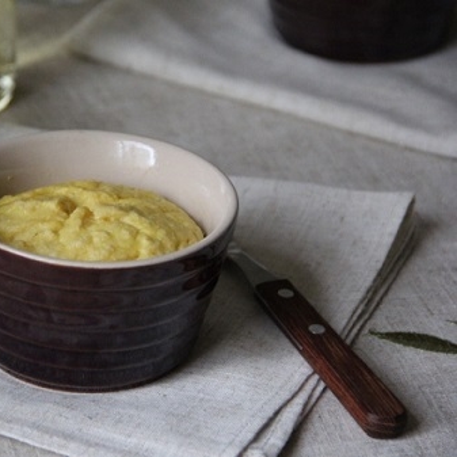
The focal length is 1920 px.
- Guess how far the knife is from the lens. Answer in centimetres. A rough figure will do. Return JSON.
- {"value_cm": 66}
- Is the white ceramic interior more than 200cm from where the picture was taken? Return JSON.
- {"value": false}
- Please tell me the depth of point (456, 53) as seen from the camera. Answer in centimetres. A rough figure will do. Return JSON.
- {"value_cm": 92}
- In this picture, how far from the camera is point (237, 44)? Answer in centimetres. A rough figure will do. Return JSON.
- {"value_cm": 92}
